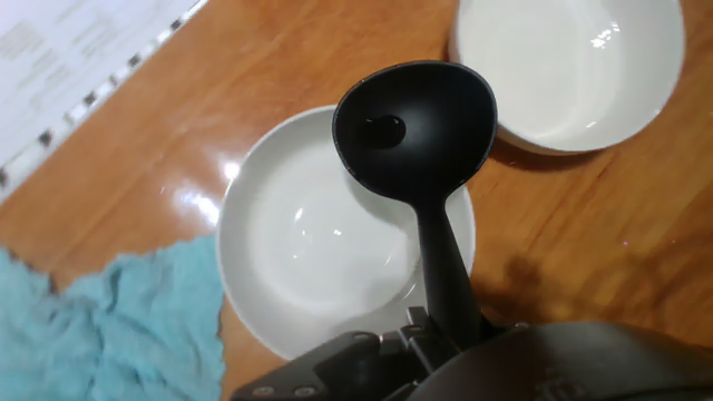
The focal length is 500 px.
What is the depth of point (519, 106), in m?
0.44
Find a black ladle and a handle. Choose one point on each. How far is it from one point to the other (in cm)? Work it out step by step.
Black ladle: pixel (414, 124), depth ≈ 23.8 cm
Handle: pixel (453, 310), depth ≈ 15.2 cm
Offset across the image ≈ 7.0 cm
Depth offset = 23.8 − 15.2 = 8.6 cm
Straight-line distance = √(offset across the image² + depth offset²) = √(7.0² + 8.6²) = 11.1 cm
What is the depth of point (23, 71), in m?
0.41
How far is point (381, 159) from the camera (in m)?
0.24
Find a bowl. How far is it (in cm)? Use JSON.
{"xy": [577, 60], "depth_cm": 44.8}
